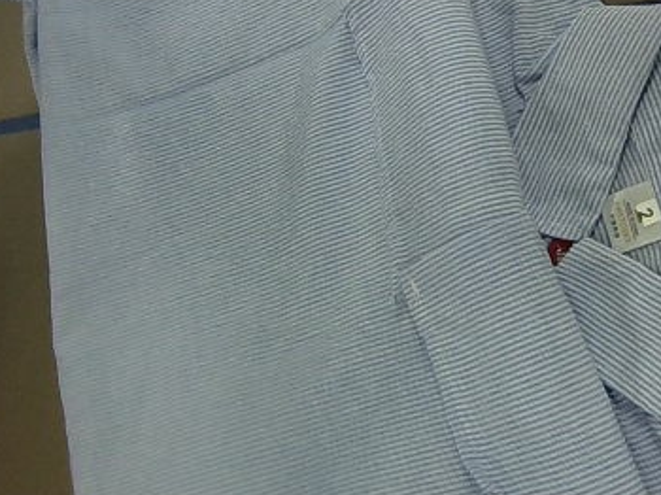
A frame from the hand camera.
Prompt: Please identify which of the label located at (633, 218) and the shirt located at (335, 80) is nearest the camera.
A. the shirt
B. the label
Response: B

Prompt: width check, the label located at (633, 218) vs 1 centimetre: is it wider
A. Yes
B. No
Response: A

